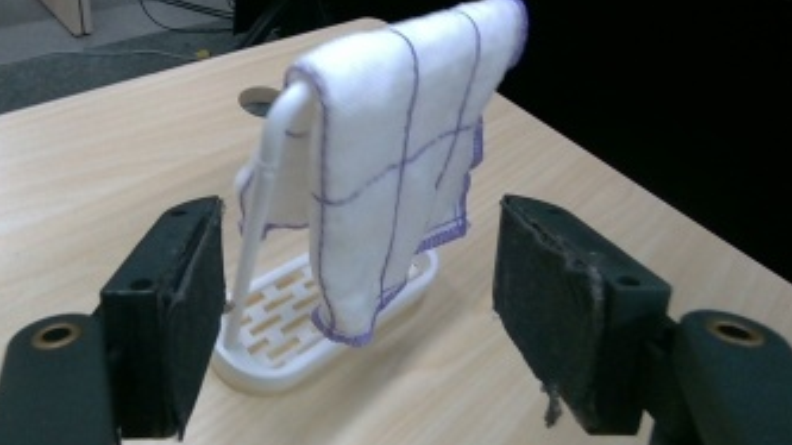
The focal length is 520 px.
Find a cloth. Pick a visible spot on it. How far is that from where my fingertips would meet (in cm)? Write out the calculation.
Where the fingertips would meet: at (365, 229), depth ≈ 11.4 cm
Cloth: at (381, 151), depth ≈ 19.2 cm
Forward = object depth - fingertip depth = 19.2 - 11.4 = 7.8 cm
Right of the fingertips ≈ 1.3 cm
Down from the fingertips ≈ -2.4 cm
Total distance = √(forward² + right² + down²) = √(7.8² + 1.3² + (-2.4)²) = 8.3 cm
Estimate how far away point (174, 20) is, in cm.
178.2
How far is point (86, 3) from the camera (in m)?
1.546
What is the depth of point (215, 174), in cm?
40.0
